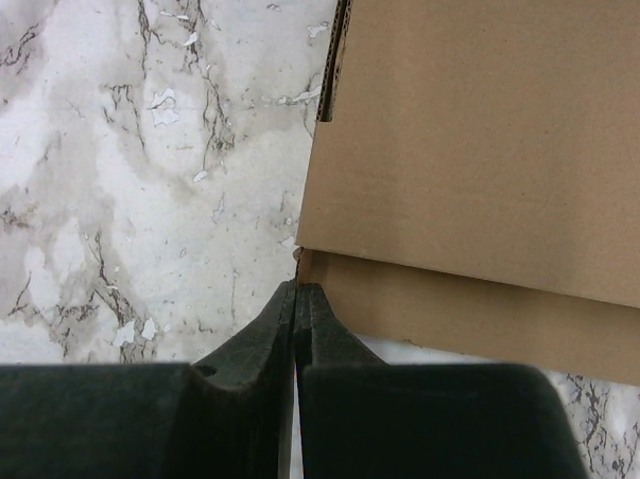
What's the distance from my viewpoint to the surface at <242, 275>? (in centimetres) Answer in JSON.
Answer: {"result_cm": 16.8}
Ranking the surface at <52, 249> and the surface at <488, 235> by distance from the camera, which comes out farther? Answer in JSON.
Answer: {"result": "surface at <52, 249>"}
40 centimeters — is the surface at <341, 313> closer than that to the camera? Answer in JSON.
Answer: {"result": true}
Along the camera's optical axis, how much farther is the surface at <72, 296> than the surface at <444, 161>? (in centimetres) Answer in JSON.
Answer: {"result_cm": 4.2}
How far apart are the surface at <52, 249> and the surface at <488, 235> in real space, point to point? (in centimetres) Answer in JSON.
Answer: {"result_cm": 17.3}
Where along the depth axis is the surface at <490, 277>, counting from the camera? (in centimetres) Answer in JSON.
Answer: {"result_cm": 13.2}
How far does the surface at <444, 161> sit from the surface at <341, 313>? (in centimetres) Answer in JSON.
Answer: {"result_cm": 6.7}
